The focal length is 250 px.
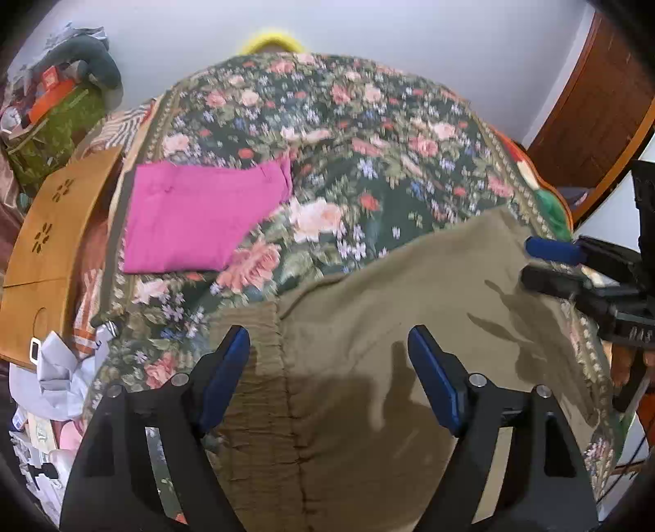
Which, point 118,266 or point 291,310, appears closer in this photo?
point 291,310

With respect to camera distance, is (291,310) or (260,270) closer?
(291,310)

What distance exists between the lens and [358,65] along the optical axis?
1.535 ft

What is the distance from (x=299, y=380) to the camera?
13.8 cm

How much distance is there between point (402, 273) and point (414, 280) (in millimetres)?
12

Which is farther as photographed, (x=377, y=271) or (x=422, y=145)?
(x=422, y=145)

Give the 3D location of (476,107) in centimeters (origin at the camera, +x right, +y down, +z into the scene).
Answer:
(106.1, -112.8, 131.9)

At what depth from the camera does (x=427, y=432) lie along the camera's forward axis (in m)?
0.118

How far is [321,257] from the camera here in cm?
21.3

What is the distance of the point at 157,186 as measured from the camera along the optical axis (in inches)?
11.04

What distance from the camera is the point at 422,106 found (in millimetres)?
432

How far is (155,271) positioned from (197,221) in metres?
0.083

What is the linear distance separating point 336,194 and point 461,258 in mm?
139

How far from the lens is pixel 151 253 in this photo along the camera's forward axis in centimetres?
25.2

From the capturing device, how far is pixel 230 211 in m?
0.313

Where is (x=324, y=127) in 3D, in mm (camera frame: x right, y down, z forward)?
(-8, -259, 427)

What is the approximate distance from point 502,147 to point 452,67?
3.983 ft
